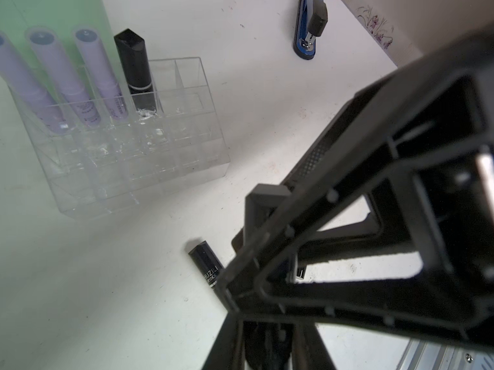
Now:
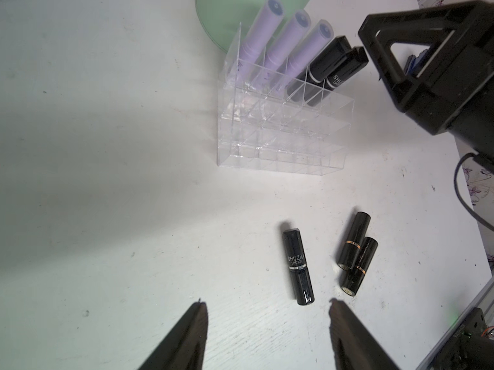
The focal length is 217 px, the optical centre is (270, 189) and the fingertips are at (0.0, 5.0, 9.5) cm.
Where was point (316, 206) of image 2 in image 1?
[228, 205]
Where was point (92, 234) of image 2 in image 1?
out of view
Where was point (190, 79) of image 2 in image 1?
[24, 148]
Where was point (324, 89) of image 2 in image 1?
[155, 90]
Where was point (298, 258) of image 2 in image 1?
[211, 273]
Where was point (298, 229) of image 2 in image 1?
[204, 241]
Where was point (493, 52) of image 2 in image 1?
out of view
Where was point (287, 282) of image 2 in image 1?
[215, 300]
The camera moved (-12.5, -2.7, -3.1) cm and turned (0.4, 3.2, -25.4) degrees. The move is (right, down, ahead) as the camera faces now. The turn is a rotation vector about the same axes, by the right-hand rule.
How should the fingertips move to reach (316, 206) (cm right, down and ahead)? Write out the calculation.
Match in image 1: (228, 205)
Lens distortion: small
Corrected for the turn = (228, 205) rotated by (-0.4, -3.2, 25.4) degrees = (212, 184)
Shift in x = 212 - 316 = -104 px
Pixels from centre = 212 - 270 = -58 px
Depth = (focal length · move right - pixels from centre · move ahead) / shift = (217 · (-12.5) - (-58) · (-3.1)) / (-104) = (-2712.5 - 179.8) / (-104) = -2892.3 / (-104) = 27.8 cm
Right of the camera ≈ 5.9 cm
Down from the camera ≈ 2.0 cm
From the fingertips = (right, down, depth) - fingertips = (5.9, 2.0, 27.8) - (0.0, 5.0, 9.5) = (5.9, -3.0, 18.3) cm
Between the fingers? no
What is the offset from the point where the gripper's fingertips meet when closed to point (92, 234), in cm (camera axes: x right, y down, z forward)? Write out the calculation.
Match in image 1: out of view, so can't triangulate
Depth ≈ 16.6 cm
Right of the camera ≈ -13.6 cm
Down from the camera ≈ 3.2 cm
From the fingertips = (right, down, depth) - fingertips = (-13.6, 3.2, 16.6) - (0.0, 5.0, 9.5) = (-13.6, -1.8, 7.1) cm
Between the fingers? no
